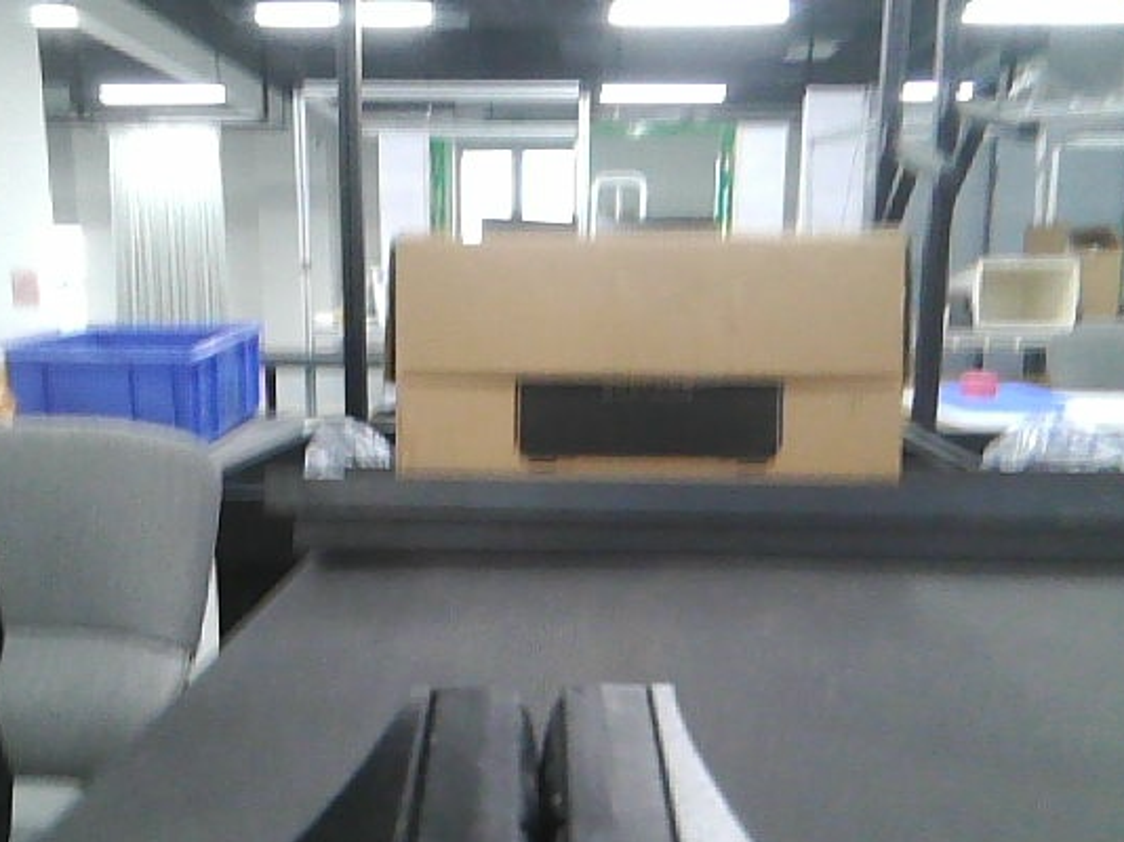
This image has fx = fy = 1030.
To reach the blue plastic crate at (188,377), does the large cardboard box at (636,356) need to go left or right, judging by the image?
left

Is the large cardboard box at (636,356) less than 20 inches wide from edge to edge? Answer yes or no.
Yes.

How does the blue plastic crate at (188,377) compare with the large cardboard box at (636,356) in distance from the camera? Answer farther or closer.
farther

